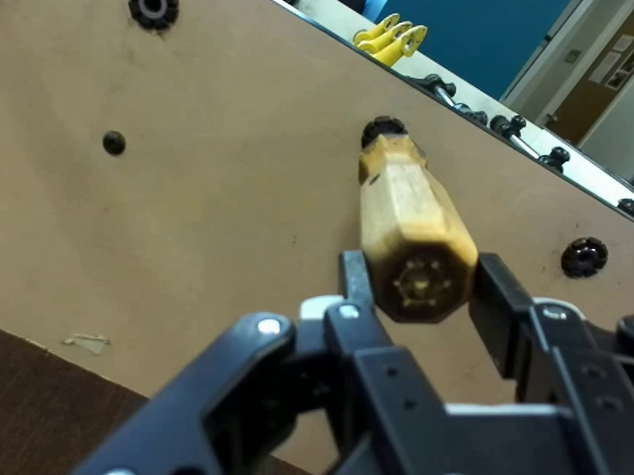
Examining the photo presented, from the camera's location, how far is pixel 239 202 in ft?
1.08

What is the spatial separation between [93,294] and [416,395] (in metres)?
0.32

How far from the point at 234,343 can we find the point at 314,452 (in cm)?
35.5

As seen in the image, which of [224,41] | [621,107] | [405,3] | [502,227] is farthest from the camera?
[621,107]

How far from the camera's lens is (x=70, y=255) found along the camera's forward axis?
1.157ft

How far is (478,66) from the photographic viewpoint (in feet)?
5.74

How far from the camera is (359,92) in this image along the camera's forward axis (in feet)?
0.99

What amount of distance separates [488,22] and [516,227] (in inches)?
62.48

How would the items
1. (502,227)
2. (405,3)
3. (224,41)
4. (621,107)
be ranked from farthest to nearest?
1. (621,107)
2. (405,3)
3. (502,227)
4. (224,41)

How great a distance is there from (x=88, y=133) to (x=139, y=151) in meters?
0.03

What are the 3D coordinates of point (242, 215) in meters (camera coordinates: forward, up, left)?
(0.334, 0.014, 0.046)

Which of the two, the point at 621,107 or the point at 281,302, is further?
the point at 621,107

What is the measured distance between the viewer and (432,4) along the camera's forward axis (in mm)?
1686

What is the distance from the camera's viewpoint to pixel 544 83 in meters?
4.31

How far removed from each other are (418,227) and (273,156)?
0.17m

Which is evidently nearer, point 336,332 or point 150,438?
point 150,438

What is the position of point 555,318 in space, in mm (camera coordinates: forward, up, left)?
(124, -19, -55)

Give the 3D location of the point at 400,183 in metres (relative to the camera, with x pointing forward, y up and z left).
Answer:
(0.195, 0.019, -0.030)

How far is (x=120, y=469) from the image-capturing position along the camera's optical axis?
0.269 feet

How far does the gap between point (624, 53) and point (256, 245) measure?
13.595ft

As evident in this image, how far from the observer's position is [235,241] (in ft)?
1.12

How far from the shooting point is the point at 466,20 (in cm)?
170.2

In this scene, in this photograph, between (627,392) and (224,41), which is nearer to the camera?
(627,392)
